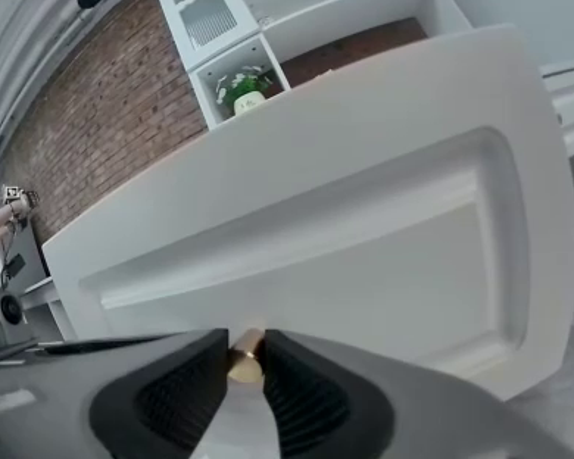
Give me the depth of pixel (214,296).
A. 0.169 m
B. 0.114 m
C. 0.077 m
B. 0.114 m
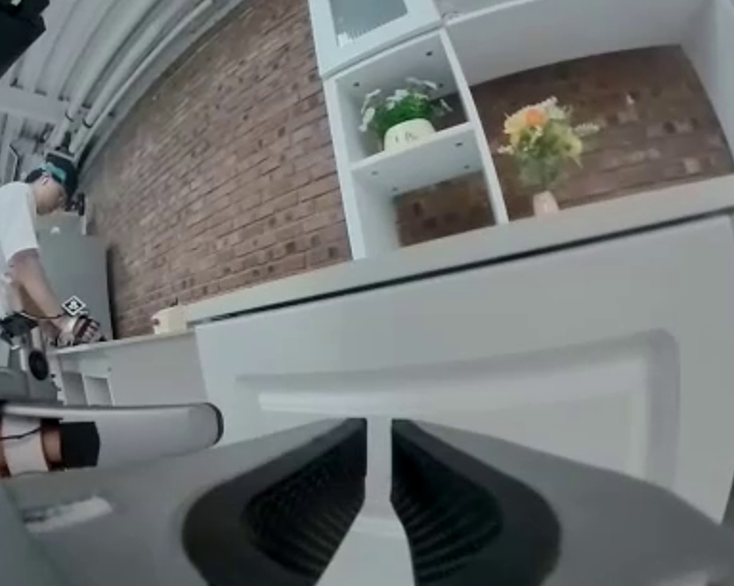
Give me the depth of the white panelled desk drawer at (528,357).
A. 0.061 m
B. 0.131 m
B. 0.131 m
